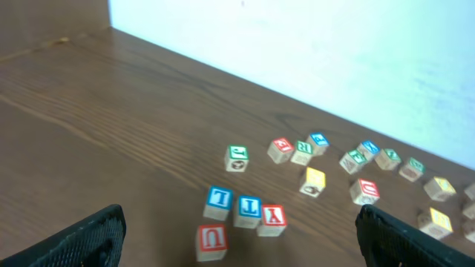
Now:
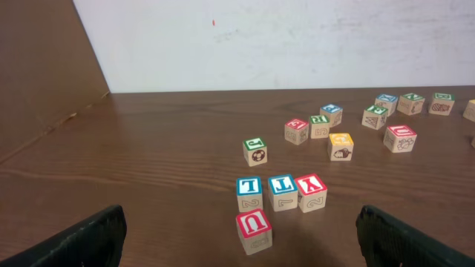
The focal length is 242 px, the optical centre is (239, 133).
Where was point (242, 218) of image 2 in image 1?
[204, 229]
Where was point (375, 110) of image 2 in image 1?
[356, 157]
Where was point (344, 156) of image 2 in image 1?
[312, 192]
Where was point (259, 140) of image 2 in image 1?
[243, 150]
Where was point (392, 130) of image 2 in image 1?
[361, 184]
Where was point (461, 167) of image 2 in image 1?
hidden
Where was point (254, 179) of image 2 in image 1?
[227, 193]
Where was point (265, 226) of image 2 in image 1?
[222, 245]
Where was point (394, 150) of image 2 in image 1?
[355, 201]
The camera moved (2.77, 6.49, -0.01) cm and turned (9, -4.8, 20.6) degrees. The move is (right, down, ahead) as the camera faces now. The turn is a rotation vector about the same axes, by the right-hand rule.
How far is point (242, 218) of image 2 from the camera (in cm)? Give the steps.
Match in image 1: (204, 229)
Lens distortion: small
Corrected for the turn = (204, 229) rotated by (-9, 4.8, -20.6) degrees = (268, 278)
Parallax in y = 278 - 218 = 60 px
Pixels from centre = 278 - 133 = 145 px
Depth = (focal length * move down - pixels from centre * move ahead) / parallax = (242 * 6.49 - 145 * (-0.01)) / 60 = (1570.58 - (-1.45)) / 60 = 1572.03 / 60 = 26.2 cm
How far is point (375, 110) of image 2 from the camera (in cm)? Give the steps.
Match in image 1: (356, 157)
Lens distortion: small
Corrected for the turn = (356, 157) rotated by (-9, 4.8, -20.6) degrees = (392, 148)
Parallax in y = 148 - 110 = 38 px
Pixels from centre = 148 - 133 = 15 px
Depth = (focal length * move down - pixels from centre * move ahead) / parallax = (242 * 6.49 - 15 * (-0.01)) / 38 = (1570.58 - (-0.15)) / 38 = 1570.73 / 38 = 41.3 cm
